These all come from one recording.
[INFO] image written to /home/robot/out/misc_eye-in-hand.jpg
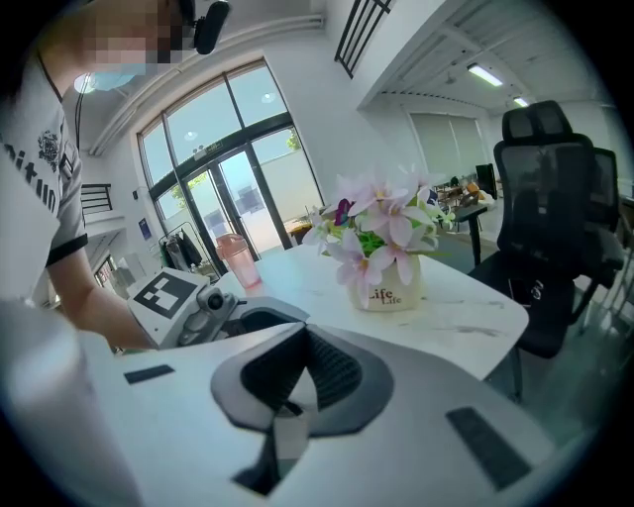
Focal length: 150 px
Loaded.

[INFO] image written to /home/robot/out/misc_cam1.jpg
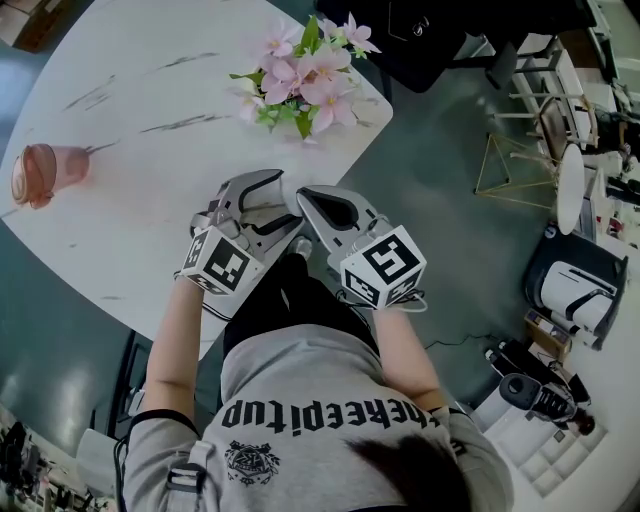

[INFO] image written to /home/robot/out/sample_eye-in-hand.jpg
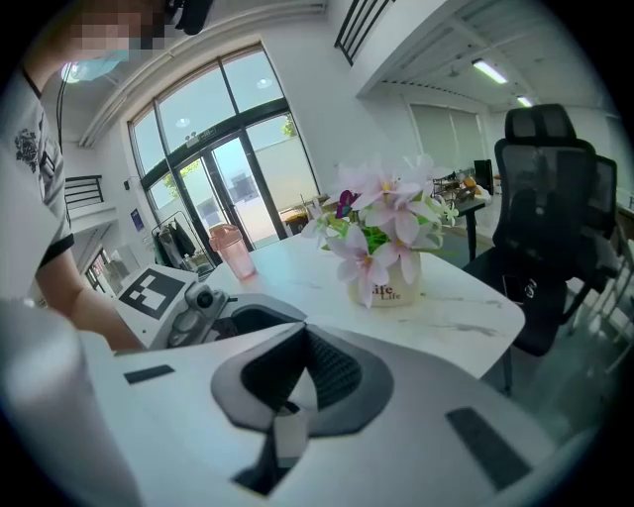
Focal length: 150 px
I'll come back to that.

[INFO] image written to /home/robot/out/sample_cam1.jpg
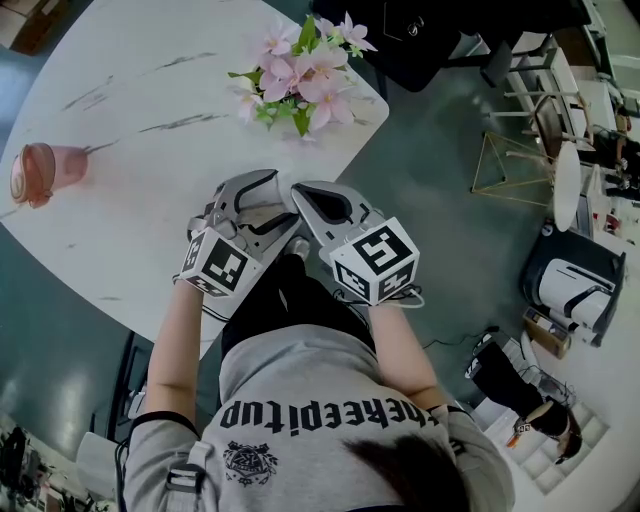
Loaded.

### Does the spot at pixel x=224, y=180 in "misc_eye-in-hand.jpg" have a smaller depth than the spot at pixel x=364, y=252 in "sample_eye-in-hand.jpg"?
nope

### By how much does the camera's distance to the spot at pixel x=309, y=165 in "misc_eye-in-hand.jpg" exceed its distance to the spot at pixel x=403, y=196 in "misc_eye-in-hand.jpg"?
2.34 m

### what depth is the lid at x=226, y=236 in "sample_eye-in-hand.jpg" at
0.39 m

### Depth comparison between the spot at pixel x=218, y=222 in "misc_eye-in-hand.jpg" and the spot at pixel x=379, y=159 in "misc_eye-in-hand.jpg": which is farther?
the spot at pixel x=218, y=222 in "misc_eye-in-hand.jpg"

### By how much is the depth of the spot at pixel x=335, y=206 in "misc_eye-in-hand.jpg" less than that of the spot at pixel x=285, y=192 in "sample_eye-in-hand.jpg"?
2.42 m

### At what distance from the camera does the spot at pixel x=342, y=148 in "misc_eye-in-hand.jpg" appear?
2.22 m

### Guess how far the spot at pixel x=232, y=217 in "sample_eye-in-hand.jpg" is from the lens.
2.65 m

